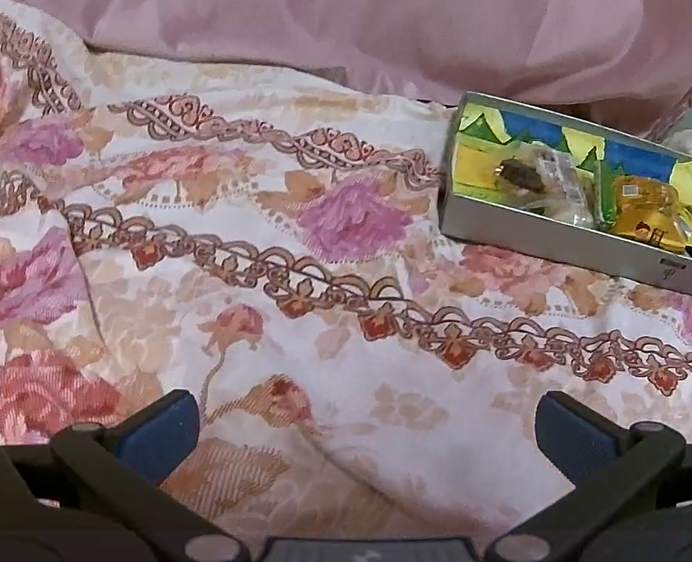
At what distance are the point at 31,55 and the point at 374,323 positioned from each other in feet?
1.441

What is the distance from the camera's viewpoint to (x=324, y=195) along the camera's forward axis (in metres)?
0.380

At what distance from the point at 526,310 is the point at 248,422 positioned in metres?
0.199

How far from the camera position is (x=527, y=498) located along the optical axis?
0.210 metres

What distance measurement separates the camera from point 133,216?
1.123 ft

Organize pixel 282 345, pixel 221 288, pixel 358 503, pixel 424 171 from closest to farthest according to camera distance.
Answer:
pixel 358 503, pixel 282 345, pixel 221 288, pixel 424 171

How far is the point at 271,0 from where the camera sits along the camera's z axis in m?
0.636

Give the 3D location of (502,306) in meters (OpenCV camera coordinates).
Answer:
(0.101, 0.017, 0.330)

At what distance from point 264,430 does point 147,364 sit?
0.241 ft

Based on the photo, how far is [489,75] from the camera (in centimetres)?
69.1

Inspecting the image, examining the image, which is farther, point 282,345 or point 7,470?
point 282,345

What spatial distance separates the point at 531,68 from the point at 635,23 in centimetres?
17.3

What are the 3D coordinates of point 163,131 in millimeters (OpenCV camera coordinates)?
(-167, -135, 448)

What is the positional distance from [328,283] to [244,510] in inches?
6.34

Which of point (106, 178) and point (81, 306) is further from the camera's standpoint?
point (106, 178)

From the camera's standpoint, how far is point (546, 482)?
22.0 cm

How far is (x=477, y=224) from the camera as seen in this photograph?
1.232 feet

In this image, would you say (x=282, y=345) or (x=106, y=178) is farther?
(x=106, y=178)

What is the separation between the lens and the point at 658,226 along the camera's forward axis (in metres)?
0.351

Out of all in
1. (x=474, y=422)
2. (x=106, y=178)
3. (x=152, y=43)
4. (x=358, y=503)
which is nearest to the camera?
(x=358, y=503)

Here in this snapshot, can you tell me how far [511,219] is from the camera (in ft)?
1.204

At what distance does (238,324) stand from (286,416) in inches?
2.32

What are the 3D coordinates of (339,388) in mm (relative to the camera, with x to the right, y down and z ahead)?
(-3, 52, 252)
